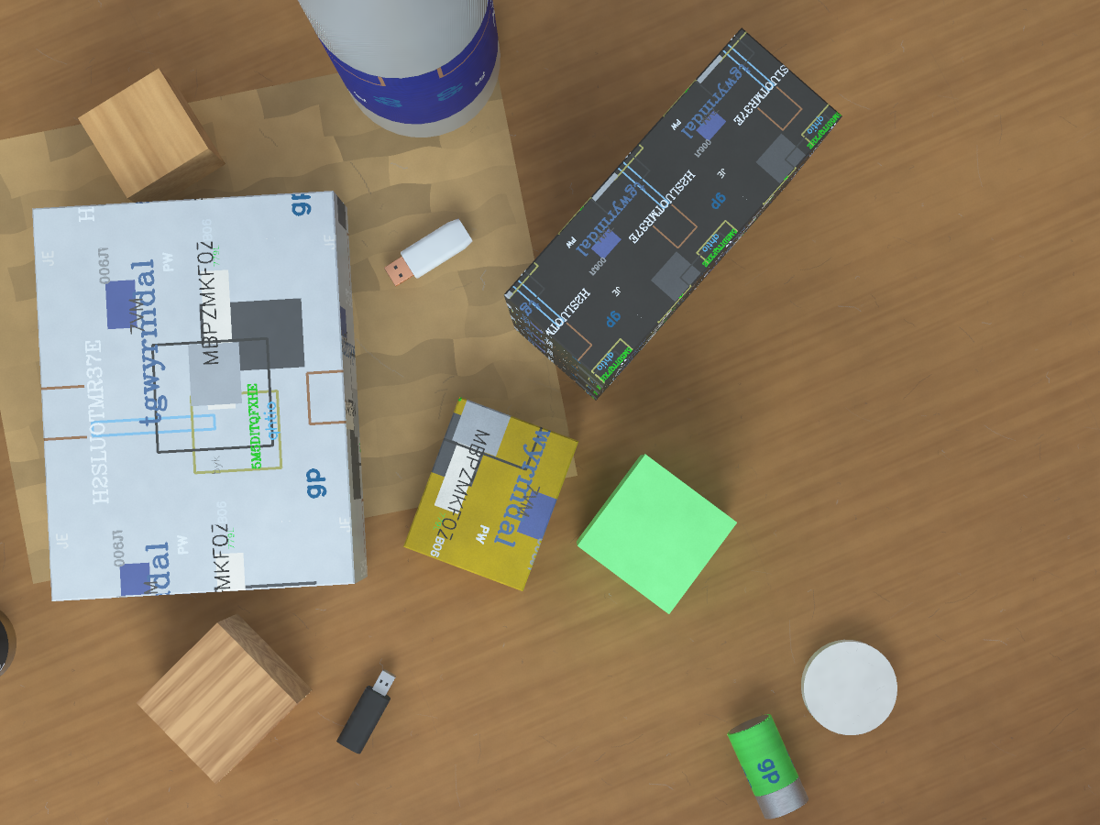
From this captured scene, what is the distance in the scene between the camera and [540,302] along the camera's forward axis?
2.670 ft

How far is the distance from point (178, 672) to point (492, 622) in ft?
0.566

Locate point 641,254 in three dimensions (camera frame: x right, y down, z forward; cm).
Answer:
(4.0, -7.0, 81.4)

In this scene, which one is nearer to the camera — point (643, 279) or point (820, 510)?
point (643, 279)

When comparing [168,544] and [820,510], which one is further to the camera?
[820,510]

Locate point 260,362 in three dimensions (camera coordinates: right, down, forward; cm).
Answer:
(-15.0, -2.6, 95.1)

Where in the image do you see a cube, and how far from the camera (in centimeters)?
(224,697), 95.1 centimeters

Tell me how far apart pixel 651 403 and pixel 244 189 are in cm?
25.5

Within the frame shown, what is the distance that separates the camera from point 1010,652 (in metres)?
1.009

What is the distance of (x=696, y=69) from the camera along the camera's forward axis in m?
1.019

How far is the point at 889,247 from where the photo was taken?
3.332 feet

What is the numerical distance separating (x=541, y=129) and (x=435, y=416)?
0.556 feet

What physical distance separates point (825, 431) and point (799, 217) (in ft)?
0.390

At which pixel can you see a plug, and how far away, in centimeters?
(367, 714), 99.6 centimeters

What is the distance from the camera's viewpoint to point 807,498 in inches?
39.83

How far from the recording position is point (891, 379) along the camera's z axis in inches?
39.90

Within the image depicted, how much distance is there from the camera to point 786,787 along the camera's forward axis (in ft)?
3.221

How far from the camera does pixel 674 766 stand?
1.008m

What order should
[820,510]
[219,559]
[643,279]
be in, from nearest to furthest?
[643,279] < [219,559] < [820,510]
